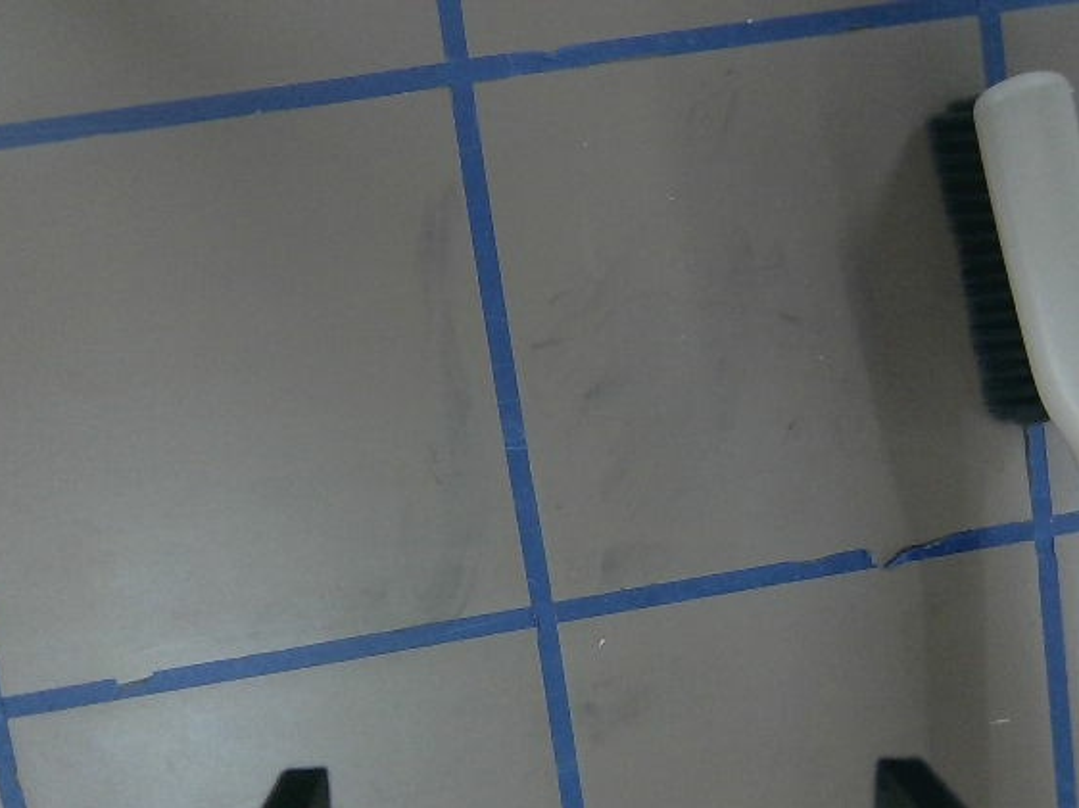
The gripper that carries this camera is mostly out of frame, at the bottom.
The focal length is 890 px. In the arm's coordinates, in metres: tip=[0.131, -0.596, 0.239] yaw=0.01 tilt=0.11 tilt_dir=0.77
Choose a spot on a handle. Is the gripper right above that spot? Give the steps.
Handle: at (1030, 135)
Going straight down, the gripper lands at: (520, 580)
Offset right in the image ≈ 0.199 m
Offset up in the image ≈ 0.175 m
Image right, in the arm's axes = (cos(yaw), sin(yaw)) = (cos(0.01), sin(0.01)) = (1.000, 0.010)
Image up, in the arm's axes = (-sin(yaw), cos(yaw)) = (-0.010, 1.000)
Move = offset right × image right + offset up × image up = 0.199 × (1.000, 0.010) + 0.175 × (-0.010, 1.000) = (0.197, 0.177) m
Target = tip + move = (0.131, -0.596) + (0.197, 0.177) = (0.328, -0.419) m
Length of the move = √(0.197² + 0.177²) = 0.265 m
Lined up (within 0.02 m)? 0.265 ≥ 0.02, so no
